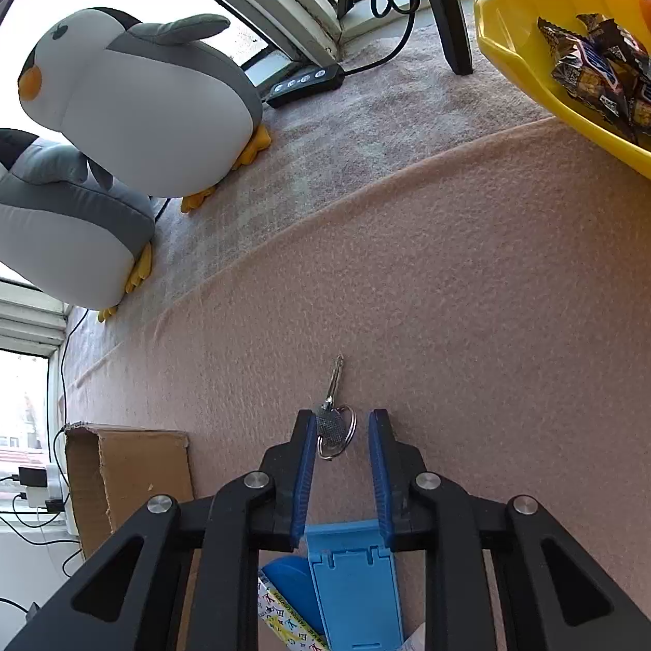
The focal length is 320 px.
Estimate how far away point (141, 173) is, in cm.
18.6
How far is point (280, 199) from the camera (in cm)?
18.4
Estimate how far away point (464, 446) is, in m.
0.108
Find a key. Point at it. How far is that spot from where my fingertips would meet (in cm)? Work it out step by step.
Where the fingertips would meet: pixel (344, 425), depth ≈ 12.9 cm
Key: pixel (335, 434), depth ≈ 13.3 cm
Ahead = object depth - fingertip depth = 13.3 - 12.9 = 0.4 cm
Right of the fingertips ≈ -0.4 cm
Down from the fingertips ≈ 0.5 cm
Straight-line distance = √(ahead² + right² + down²) = √(0.4² + (-0.4)² + 0.5²) = 0.8 cm
